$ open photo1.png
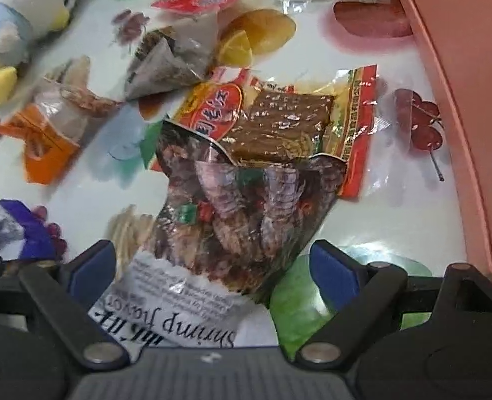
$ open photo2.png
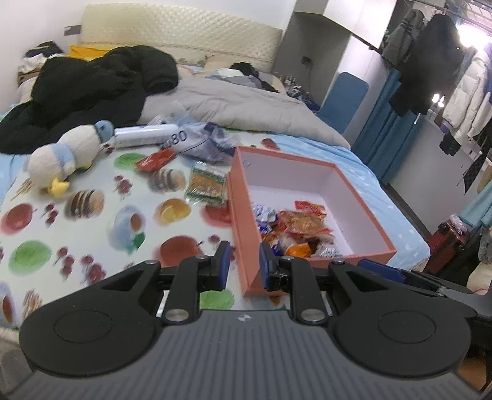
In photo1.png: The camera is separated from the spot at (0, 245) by twenty-one centimetres.
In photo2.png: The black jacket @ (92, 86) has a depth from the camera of fifty-eight centimetres.
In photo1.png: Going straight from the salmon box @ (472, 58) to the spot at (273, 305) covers fifteen centimetres.
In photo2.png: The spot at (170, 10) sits one hundred thirty-nine centimetres from the camera.
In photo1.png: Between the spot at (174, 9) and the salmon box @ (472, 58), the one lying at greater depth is the spot at (174, 9).
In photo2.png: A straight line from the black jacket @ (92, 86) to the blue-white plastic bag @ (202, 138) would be forty-four centimetres long.
